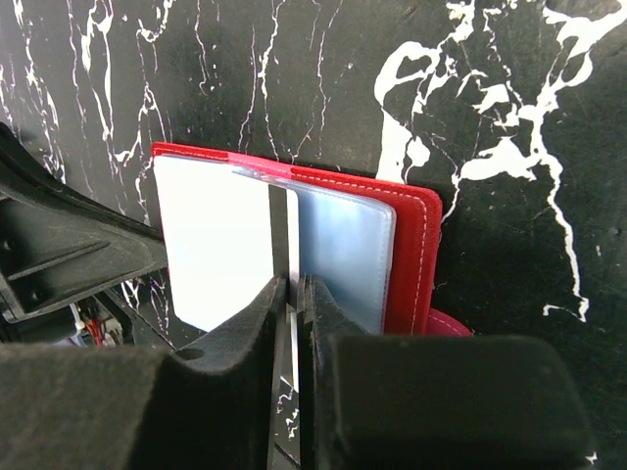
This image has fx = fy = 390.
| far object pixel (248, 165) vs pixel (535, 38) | Pixel (248, 165) |
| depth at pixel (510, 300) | 0.11 metres |
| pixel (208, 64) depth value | 0.17 metres |
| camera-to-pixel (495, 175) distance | 0.11 metres |
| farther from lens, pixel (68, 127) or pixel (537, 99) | Pixel (68, 127) |
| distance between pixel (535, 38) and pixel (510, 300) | 0.07 metres |
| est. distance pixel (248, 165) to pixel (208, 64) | 0.05 metres |
